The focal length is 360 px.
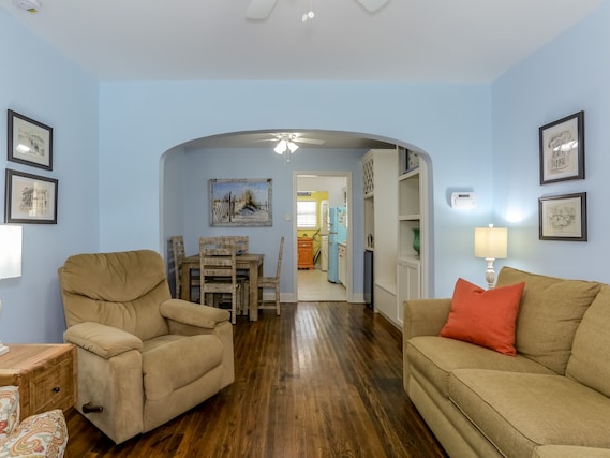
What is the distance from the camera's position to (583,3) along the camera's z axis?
2.25 meters

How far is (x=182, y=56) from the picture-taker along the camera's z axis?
280 cm

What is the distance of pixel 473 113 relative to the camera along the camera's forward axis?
3.44 metres

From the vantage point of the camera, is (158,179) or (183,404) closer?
(183,404)

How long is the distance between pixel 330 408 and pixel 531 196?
2.24m

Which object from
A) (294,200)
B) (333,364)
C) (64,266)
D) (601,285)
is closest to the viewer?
(601,285)

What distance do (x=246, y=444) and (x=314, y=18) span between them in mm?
2597

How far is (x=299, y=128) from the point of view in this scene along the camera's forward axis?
11.1 ft

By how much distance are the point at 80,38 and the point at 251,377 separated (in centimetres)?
280

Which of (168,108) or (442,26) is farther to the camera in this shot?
(168,108)

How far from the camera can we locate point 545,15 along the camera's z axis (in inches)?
93.2

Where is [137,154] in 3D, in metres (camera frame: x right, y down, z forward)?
(-1.54, -0.68, 3.29)

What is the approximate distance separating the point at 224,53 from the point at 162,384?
235 cm

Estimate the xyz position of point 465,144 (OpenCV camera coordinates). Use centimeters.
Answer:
(150, -79, 343)

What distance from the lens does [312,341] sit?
149 inches

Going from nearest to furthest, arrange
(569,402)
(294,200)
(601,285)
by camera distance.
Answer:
(569,402)
(601,285)
(294,200)

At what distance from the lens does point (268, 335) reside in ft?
13.2

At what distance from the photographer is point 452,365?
1.85m

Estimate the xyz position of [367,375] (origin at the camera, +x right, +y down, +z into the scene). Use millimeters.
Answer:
(496, 1178, 2916)

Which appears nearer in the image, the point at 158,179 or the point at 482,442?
the point at 482,442

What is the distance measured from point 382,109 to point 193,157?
3.33 metres

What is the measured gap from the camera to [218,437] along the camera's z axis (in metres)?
2.05

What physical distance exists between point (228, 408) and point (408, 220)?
2.89 metres
